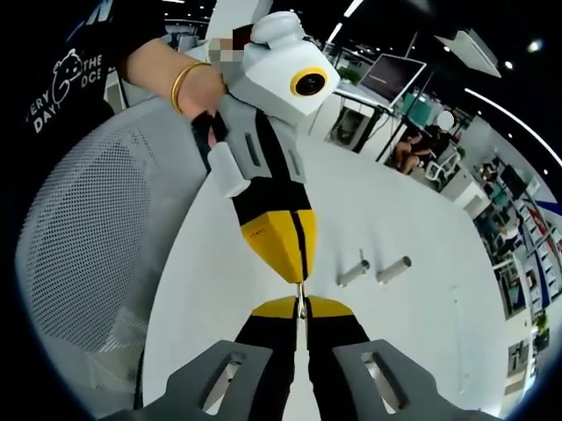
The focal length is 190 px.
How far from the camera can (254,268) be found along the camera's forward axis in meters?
0.232

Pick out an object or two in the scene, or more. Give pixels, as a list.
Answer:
- slim metal cotter pin (300, 298)

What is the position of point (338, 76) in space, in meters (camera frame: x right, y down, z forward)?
(0.035, -0.106, 0.112)

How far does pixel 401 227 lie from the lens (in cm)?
38.7

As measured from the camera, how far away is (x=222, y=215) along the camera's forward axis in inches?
10.63

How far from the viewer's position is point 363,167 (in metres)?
0.513

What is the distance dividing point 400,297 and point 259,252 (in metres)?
0.289

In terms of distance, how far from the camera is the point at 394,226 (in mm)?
380

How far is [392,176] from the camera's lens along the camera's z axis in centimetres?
54.8

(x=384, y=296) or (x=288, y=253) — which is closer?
(x=288, y=253)

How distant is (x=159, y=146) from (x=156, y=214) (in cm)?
10.9

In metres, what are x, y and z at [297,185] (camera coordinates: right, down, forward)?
(0.003, -0.021, 0.139)

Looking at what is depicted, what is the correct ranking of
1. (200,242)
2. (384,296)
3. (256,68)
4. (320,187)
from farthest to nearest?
(320,187) > (384,296) > (200,242) > (256,68)

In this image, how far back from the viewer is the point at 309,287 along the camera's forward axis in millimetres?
238

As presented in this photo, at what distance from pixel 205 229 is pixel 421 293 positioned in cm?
40.6

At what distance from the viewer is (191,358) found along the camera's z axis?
0.135 meters

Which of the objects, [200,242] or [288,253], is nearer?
[288,253]

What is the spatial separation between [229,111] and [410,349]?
385mm
